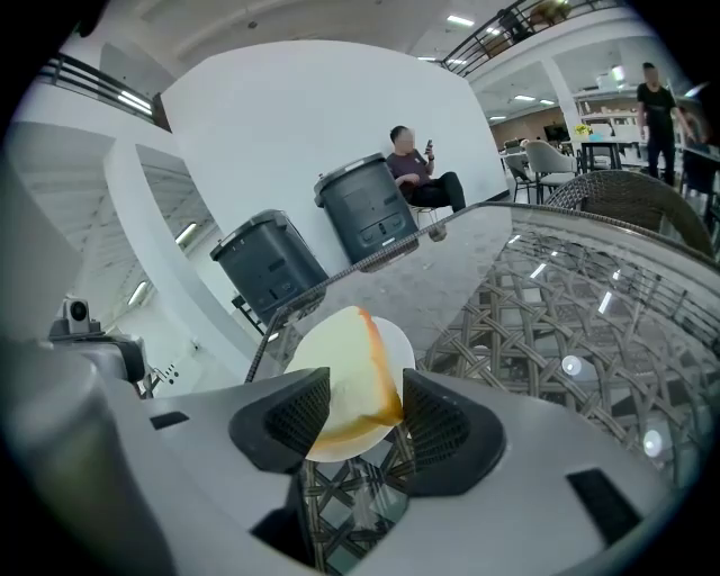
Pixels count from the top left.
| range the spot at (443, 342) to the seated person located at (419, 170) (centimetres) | 183.6 |
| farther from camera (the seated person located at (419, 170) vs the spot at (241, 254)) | seated person located at (419, 170) |
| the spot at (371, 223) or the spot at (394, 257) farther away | spot at (371, 223) |
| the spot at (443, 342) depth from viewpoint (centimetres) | 15.3 |
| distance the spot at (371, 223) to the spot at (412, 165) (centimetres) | 92.2 |
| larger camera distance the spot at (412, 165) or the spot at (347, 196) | spot at (412, 165) |
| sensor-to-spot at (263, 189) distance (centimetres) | 143.1 |
